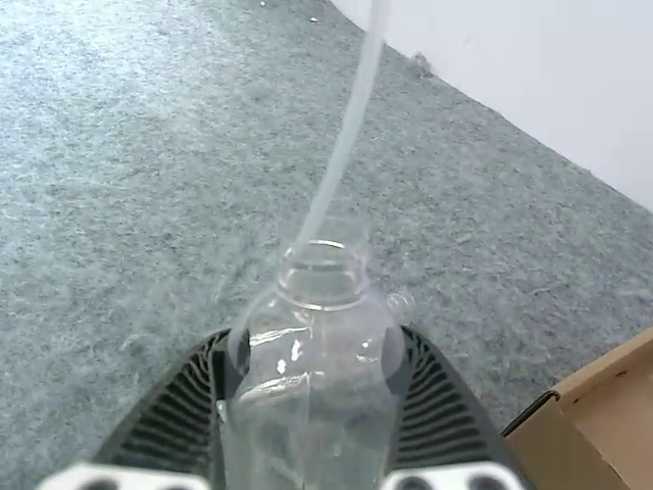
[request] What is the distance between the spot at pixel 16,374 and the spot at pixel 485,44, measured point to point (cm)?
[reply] 46.7 cm
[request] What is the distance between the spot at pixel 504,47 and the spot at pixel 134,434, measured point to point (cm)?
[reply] 47.6 cm
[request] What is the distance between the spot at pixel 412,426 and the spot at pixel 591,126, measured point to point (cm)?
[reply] 41.4 cm
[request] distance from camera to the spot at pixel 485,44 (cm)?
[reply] 46.3 cm
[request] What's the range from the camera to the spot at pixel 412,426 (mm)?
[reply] 92 mm
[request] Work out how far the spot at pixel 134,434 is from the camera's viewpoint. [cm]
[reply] 8.3 cm
